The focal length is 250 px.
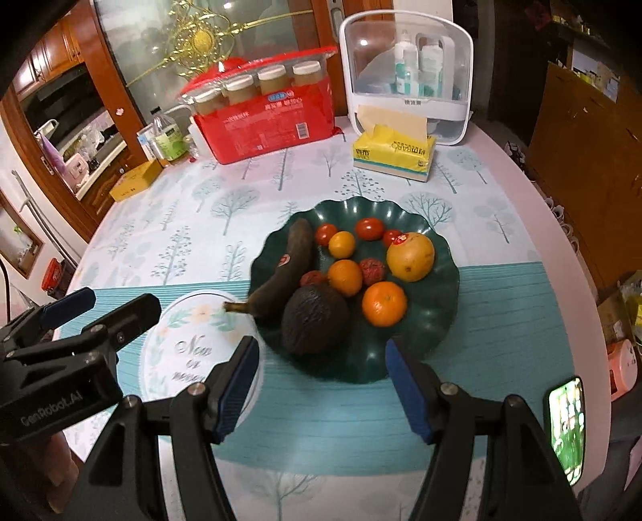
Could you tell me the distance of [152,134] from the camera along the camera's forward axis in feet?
1.759

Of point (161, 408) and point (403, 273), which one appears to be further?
point (403, 273)

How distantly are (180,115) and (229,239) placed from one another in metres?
0.462

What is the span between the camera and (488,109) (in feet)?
6.132

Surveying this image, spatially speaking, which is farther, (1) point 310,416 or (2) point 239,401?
(1) point 310,416

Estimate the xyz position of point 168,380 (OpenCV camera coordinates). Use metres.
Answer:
(-0.196, 0.134, 0.249)

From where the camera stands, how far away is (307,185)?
39.9cm

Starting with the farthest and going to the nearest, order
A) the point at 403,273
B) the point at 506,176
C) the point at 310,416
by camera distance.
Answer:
the point at 506,176
the point at 403,273
the point at 310,416

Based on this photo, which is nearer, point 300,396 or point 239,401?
point 239,401

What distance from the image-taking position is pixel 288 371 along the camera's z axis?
242mm

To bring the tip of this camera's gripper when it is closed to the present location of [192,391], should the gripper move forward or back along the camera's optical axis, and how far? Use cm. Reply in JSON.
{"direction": "back", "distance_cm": 6.0}

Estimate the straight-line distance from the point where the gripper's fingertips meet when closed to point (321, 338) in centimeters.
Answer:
8.7

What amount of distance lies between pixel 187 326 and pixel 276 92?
43.0 cm

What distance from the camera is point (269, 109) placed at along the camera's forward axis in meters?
0.392

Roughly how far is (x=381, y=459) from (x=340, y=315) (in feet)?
0.490

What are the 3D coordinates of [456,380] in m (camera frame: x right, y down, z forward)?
(0.137, 0.106, 0.207)

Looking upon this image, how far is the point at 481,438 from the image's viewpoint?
167 millimetres

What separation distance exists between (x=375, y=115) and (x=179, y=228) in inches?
16.19

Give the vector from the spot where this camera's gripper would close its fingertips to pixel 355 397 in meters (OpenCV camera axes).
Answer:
(0.032, 0.082, 0.088)

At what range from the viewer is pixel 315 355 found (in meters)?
0.229

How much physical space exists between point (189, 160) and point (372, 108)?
493mm

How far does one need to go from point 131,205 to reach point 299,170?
0.501 meters

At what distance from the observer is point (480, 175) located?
0.361 meters

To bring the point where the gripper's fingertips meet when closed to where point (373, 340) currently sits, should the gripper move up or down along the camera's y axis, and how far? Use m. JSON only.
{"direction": "down", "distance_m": 0.028}

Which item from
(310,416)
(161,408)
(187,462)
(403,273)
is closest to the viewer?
(187,462)

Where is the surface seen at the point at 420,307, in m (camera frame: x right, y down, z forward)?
(0.103, 0.033, 0.241)

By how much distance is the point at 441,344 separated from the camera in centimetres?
23.0
